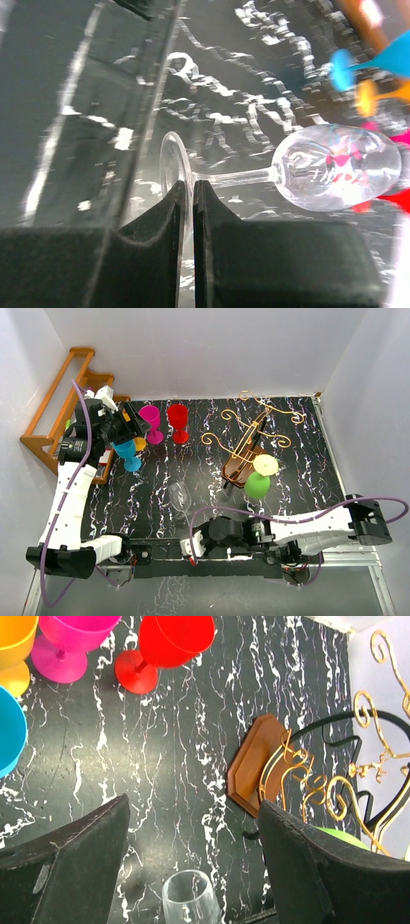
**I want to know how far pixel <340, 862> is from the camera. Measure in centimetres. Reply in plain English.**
The distance from the camera to pixel <340, 862> is 6.6 cm.

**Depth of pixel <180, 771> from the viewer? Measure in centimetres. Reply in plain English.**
In camera coordinates, pixel <180, 771> has a depth of 50.0 cm.

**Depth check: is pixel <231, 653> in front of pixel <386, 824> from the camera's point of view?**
nope

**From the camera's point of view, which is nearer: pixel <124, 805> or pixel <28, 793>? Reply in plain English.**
Weighing pixel <124, 805> against pixel <28, 793> for camera distance, the nearer is pixel <124, 805>.

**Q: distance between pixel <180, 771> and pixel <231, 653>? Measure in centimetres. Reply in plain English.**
Measured in 3D, the distance from pixel <180, 771> to pixel <231, 653> is 27.7 cm.

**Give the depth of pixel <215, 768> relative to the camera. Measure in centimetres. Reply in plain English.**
The estimated depth of pixel <215, 768> from the camera is 54.4 cm.

